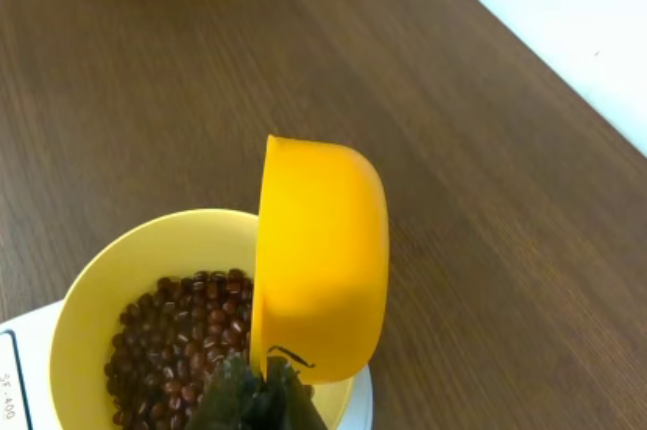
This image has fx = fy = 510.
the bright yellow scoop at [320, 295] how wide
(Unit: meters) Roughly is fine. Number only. 0.03
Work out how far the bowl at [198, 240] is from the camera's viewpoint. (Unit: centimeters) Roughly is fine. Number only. 24
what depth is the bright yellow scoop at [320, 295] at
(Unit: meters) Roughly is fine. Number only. 0.11
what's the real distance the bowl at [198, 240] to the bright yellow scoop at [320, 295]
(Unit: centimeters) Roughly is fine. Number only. 14
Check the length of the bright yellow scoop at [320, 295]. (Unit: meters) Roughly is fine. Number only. 0.06
